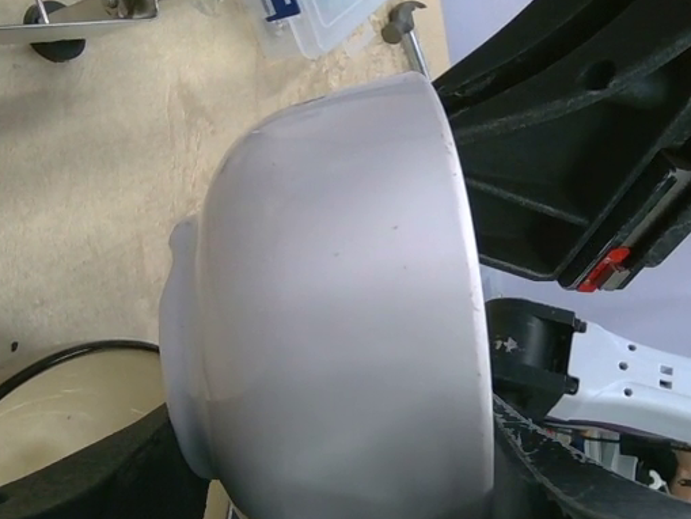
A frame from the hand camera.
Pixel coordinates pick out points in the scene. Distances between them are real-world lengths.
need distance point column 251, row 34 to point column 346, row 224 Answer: ~12.3 in
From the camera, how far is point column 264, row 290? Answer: ~3.4 in
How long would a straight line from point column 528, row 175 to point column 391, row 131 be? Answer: ~3.4 in
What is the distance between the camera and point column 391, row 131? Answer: ~3.7 in
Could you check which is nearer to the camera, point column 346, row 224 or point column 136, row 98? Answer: point column 346, row 224
